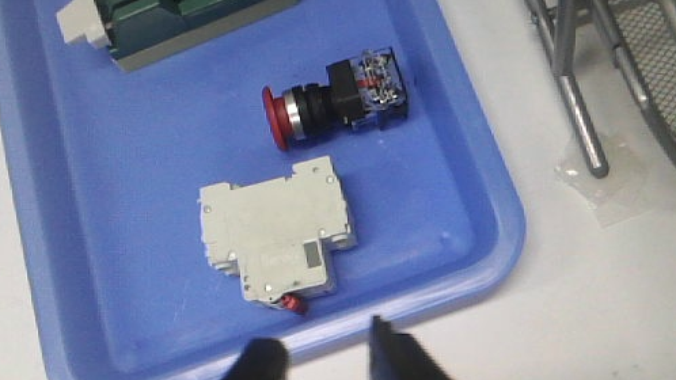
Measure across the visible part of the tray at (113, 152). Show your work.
Real size ≈ 27.1 cm
Edges: (10, 180), (473, 94)
Apparent size = √((473 - 10)² + (180 - 94)²) = 471 px
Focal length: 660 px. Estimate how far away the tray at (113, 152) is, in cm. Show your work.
Distance from the camera = focal length × real size / apparent size = 660 × 27.1 / 471 = 38.0 cm
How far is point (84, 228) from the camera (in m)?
0.406
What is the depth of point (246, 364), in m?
0.105
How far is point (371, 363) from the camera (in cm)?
11.5
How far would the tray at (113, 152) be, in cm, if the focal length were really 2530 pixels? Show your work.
Distance from the camera = focal length × real size / apparent size = 2530 × 27.1 / 471 = 145.6 cm
